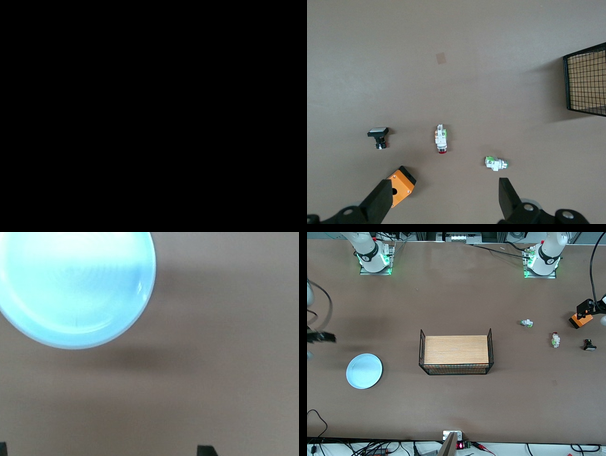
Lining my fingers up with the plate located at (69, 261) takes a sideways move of 5.2 centimetres to the left.
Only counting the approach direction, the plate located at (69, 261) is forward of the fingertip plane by 21.9 centimetres.
